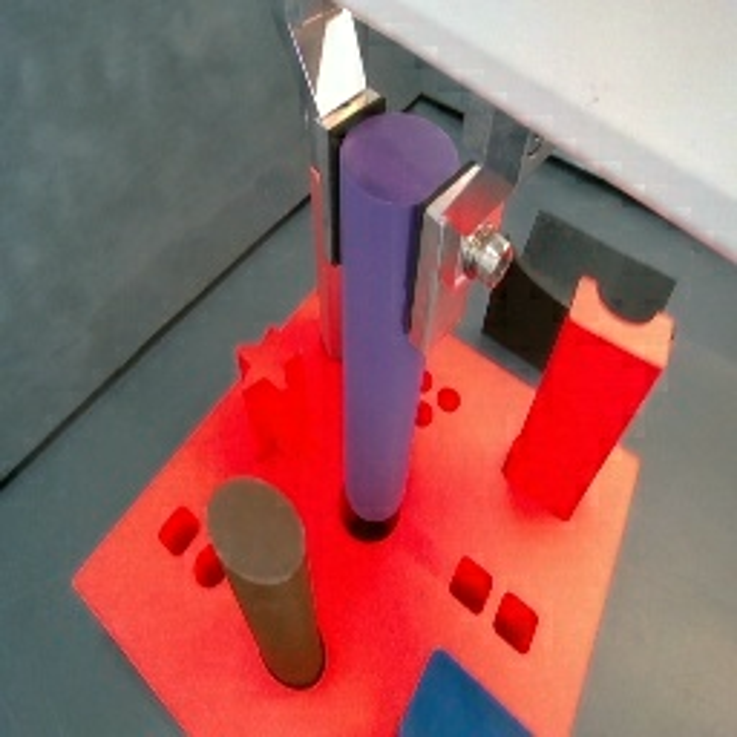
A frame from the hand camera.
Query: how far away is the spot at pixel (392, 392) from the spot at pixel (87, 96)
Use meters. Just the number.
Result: 0.332
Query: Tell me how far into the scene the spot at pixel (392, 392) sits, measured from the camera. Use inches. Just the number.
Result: 6.5
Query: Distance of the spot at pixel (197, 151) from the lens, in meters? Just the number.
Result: 0.396
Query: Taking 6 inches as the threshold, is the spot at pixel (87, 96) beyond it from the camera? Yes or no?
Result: yes
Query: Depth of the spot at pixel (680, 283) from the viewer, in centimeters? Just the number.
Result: 41.8
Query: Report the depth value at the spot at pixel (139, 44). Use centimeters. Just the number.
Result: 37.0
